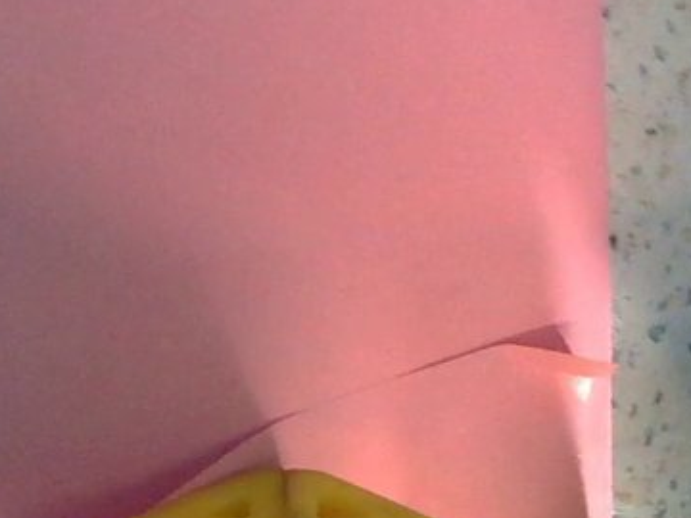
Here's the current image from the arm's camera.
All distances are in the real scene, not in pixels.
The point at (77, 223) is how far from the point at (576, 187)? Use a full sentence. The real-world distance between the point at (576, 187) and the point at (77, 223) is approximately 7.5 cm.
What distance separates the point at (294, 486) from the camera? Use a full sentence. Looking through the camera, the point at (294, 486) is about 8.5 cm away.
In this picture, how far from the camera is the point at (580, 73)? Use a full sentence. The distance from the camera to the point at (580, 73) is 11.4 cm.
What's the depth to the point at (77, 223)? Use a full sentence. Seen from the camera, the point at (77, 223) lies at a depth of 7.6 cm.
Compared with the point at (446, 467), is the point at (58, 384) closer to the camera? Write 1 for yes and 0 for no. 1
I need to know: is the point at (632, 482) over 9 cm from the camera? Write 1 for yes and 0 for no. 1
